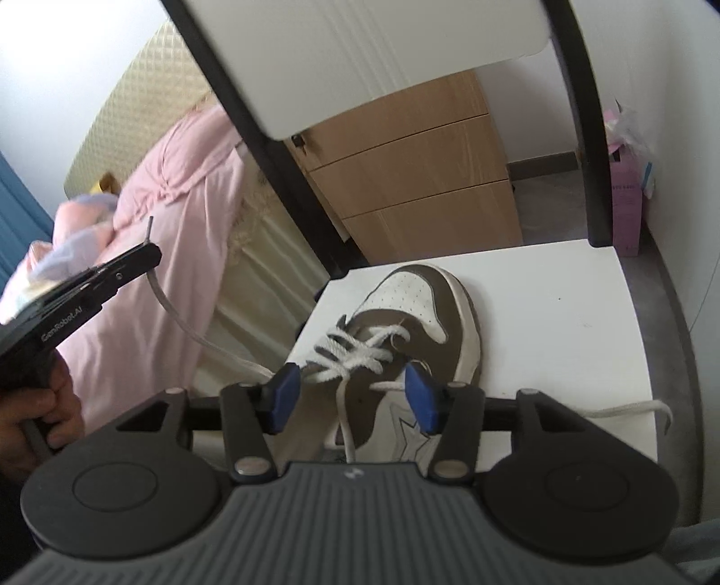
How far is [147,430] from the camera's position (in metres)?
0.063

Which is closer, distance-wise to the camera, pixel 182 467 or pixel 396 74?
pixel 182 467

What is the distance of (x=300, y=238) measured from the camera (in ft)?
2.702

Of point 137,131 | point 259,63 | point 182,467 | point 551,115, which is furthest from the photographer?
point 137,131

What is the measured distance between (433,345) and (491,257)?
5.90 inches

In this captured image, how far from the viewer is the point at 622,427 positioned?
0.507ft

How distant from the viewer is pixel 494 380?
0.234 meters

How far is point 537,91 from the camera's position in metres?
0.769

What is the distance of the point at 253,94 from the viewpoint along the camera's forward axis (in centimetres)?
29.5

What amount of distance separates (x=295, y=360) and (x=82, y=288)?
247mm

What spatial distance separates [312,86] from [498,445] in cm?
33.4

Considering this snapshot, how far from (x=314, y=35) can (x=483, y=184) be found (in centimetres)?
48.6

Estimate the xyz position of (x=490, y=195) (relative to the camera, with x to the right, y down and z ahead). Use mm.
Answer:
(288, -194, 628)

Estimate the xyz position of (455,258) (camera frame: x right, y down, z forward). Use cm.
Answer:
(11.2, -3.4, 34.6)

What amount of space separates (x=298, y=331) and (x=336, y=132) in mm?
460

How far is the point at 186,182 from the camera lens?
2.066 ft

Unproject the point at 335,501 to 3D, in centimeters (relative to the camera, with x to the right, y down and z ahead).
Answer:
(-0.2, 3.5, 4.8)

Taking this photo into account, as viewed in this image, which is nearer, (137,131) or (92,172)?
(137,131)

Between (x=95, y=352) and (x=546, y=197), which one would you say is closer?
(x=95, y=352)

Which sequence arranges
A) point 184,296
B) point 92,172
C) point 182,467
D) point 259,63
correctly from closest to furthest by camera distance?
point 182,467 → point 259,63 → point 184,296 → point 92,172

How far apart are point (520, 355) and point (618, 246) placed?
647 mm

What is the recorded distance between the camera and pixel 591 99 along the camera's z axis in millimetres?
178

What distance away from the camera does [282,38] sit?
0.241m
